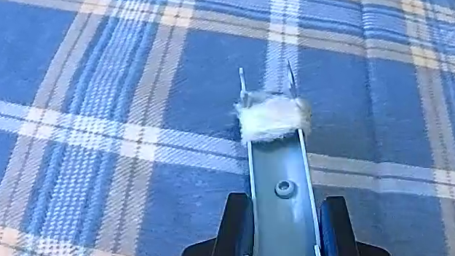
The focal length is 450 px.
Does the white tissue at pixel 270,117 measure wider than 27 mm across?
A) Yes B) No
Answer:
B) No
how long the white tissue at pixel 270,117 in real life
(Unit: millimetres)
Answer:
22 mm
